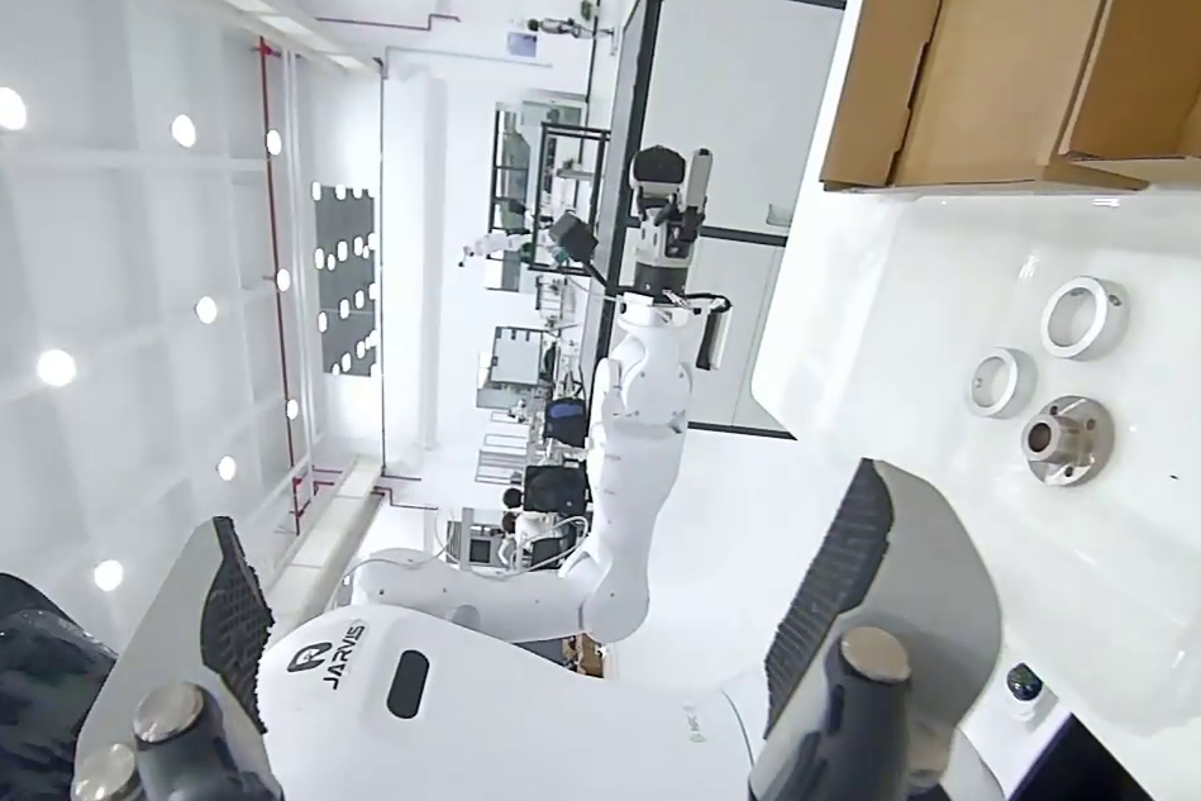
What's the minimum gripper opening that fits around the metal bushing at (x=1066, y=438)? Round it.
2in
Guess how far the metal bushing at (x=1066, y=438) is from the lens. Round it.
13in
